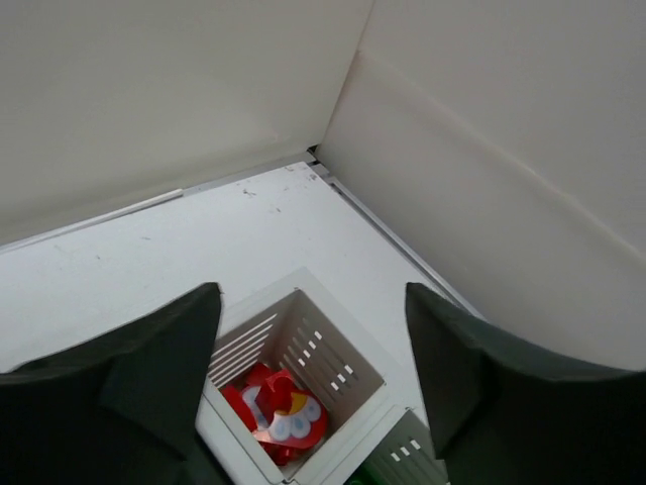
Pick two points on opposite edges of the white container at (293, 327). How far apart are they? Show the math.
Physical size ≈ 10.4 cm
Edge pixels: (220, 460), (358, 322)
Size in the image = sqrt((358 - 220)^2 + (460 - 322)^2) = 195 px
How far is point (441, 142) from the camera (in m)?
0.47
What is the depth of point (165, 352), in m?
0.10
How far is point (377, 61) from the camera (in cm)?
49.6
